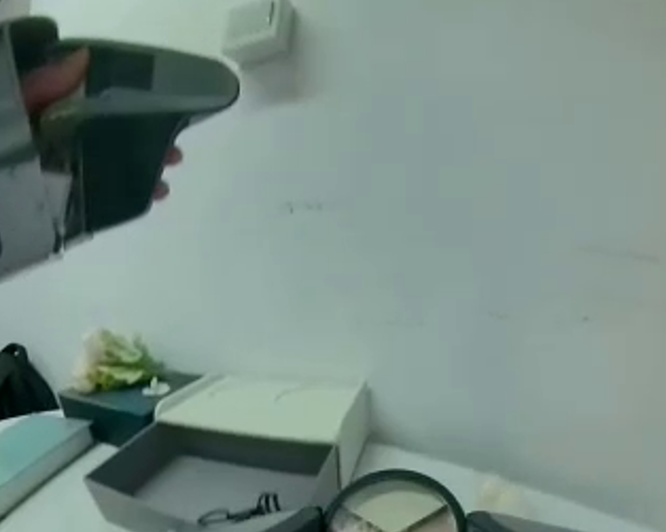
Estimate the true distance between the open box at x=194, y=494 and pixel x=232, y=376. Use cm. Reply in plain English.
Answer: Straight line: 20.3 cm.
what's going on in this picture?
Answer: a hand holds a dark grey device up near a pale wall, above a white table with a box, some flowers and a few other things on it.
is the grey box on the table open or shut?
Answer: open
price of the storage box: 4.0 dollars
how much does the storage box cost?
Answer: the storage box costs 4.0 dollars.
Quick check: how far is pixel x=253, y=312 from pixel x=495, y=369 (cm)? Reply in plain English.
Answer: I'd say 34.4 cm.
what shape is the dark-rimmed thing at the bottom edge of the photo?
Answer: round
